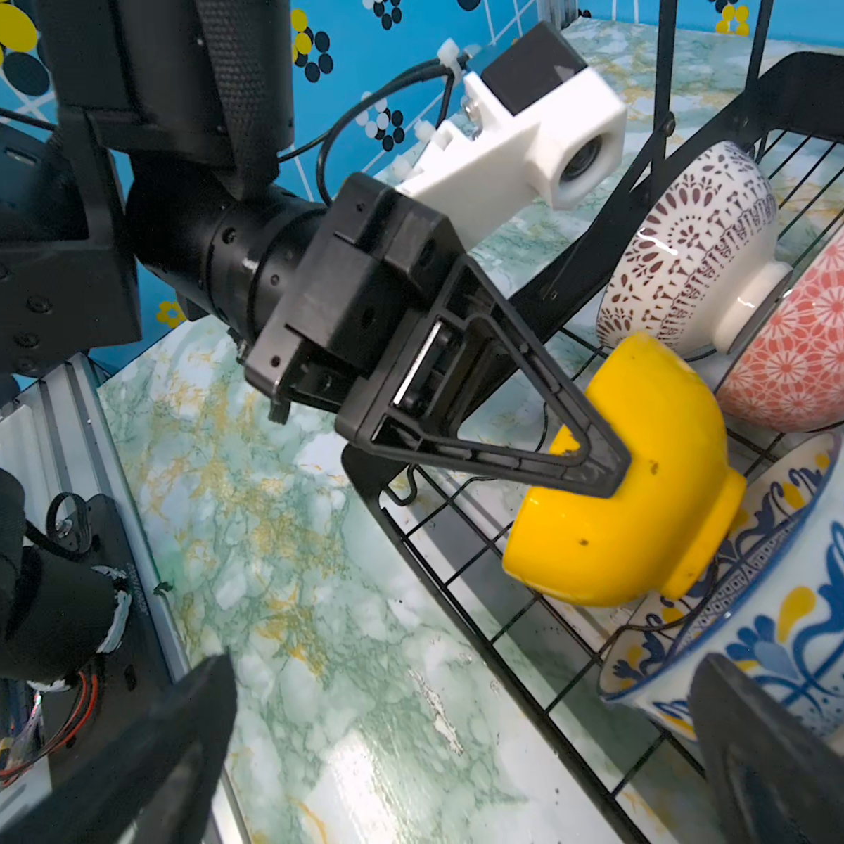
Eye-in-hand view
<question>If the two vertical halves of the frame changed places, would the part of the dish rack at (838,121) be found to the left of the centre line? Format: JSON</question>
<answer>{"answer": "yes"}</answer>
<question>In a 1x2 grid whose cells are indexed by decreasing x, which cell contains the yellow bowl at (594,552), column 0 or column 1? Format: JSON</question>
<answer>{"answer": "column 0"}</answer>
